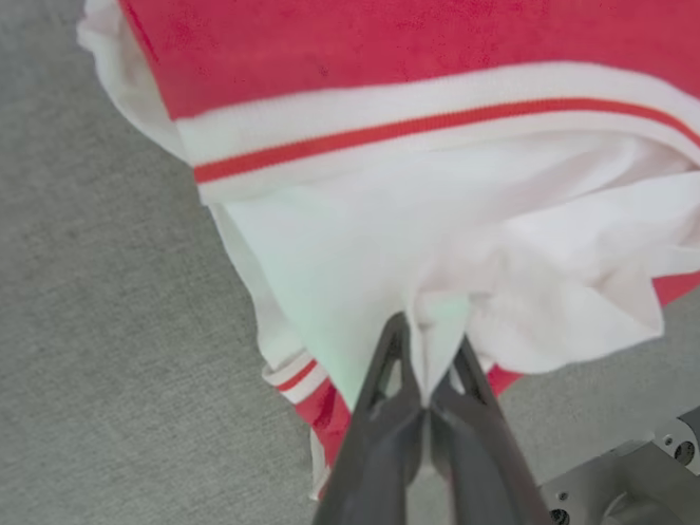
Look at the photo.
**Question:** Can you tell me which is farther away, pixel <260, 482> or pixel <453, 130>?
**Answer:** pixel <260, 482>

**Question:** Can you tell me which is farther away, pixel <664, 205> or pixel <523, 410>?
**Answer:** pixel <523, 410>

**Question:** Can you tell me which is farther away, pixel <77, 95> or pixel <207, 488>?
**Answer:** pixel <207, 488>

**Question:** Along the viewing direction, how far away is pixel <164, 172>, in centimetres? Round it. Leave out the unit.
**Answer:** 16

